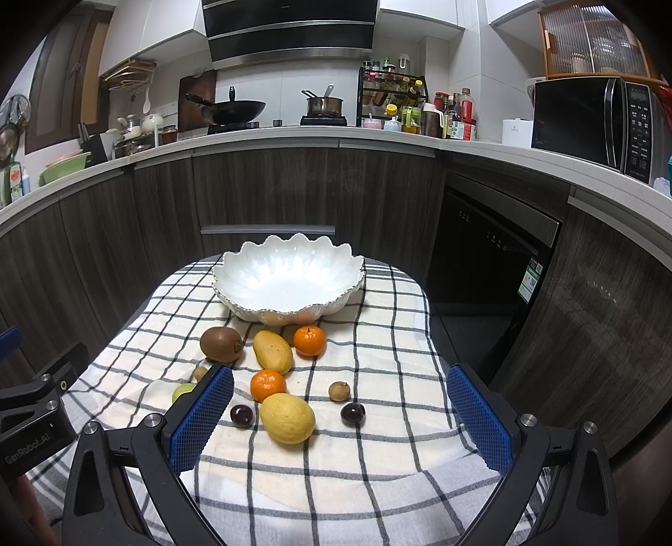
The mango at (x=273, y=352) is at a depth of 33.6 centimetres.
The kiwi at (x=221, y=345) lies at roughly 32.6 centimetres from the camera.
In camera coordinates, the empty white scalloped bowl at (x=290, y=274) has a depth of 56.1 centimetres.
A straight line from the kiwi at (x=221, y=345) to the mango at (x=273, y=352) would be 7.5 centimetres long.
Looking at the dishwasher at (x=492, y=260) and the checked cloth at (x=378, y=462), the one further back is the dishwasher.
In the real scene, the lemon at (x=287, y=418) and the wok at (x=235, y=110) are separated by 120.3 centimetres, point to point.
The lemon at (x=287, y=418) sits 23.2 centimetres from the camera.
